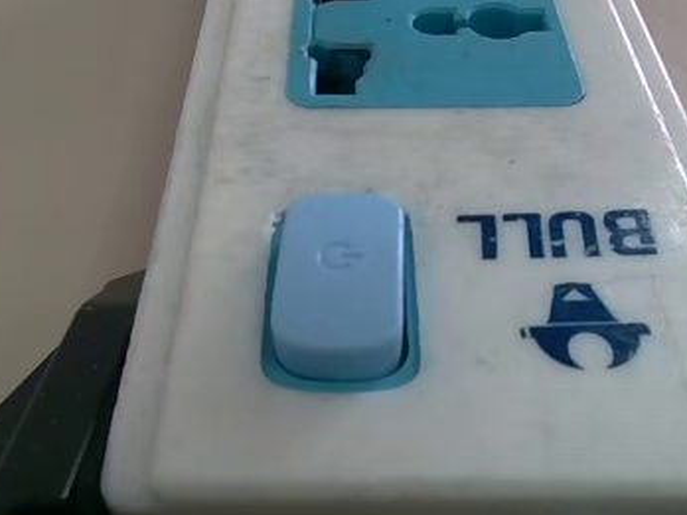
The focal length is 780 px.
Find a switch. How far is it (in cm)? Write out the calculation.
Position in the image: (338, 289)
Endpoints: (273, 288), (405, 288)
Size in the image = 405 - 273 = 132 px
True size ≈ 1.1 cm
Distance = focal length × true size / size in the image = 780 × 1.1 / 132 = 6.5 cm
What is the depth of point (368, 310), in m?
0.064
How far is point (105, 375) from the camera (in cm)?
7.2
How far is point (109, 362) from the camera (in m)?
0.074
